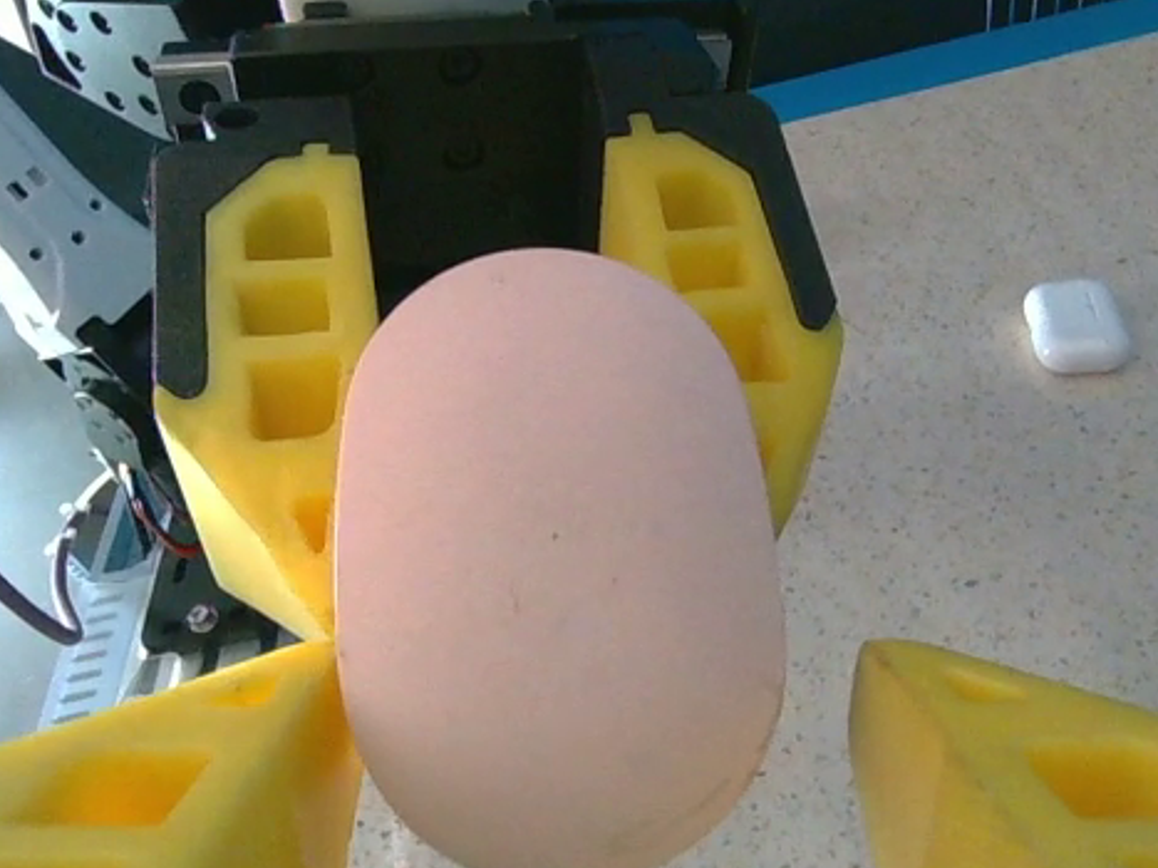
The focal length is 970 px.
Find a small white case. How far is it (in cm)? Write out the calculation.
Pixel: (1079, 326)
Endpoints: (1030, 336), (1125, 317)
Apparent size = √((1125 − 1030)² + (336 − 317)²) = 97 px
Actual size ≈ 4.7 cm
Distance = focal length × actual size ÷ apparent size = 970 × 4.7 ÷ 97 = 47.0 cm
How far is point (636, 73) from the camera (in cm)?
14.3
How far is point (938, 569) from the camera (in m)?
0.430
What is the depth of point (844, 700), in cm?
39.6
